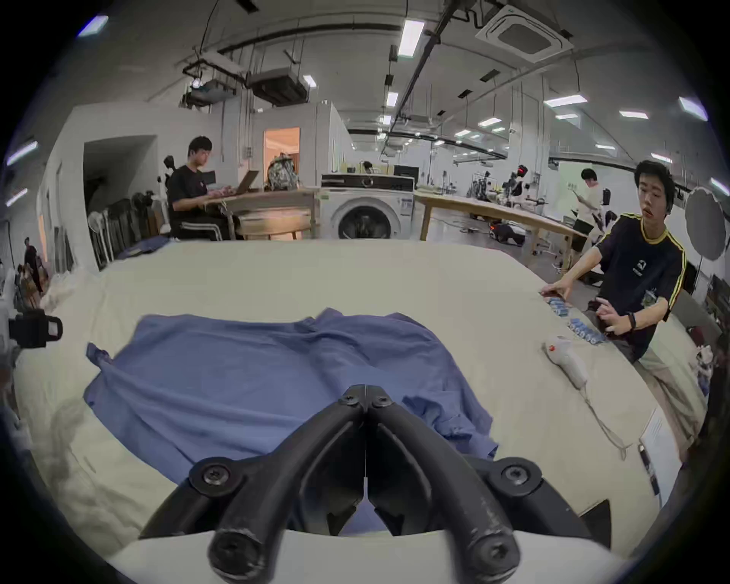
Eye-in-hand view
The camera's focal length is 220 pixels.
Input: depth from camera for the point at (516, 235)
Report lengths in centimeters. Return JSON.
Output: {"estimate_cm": 329.4}
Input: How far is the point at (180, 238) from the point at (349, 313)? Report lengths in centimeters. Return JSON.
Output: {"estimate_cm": 185.4}
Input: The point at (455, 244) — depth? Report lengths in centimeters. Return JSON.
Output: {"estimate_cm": 91.6}
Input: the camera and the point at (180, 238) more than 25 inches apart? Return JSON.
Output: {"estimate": true}
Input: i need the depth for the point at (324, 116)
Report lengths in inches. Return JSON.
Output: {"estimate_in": 181.6}
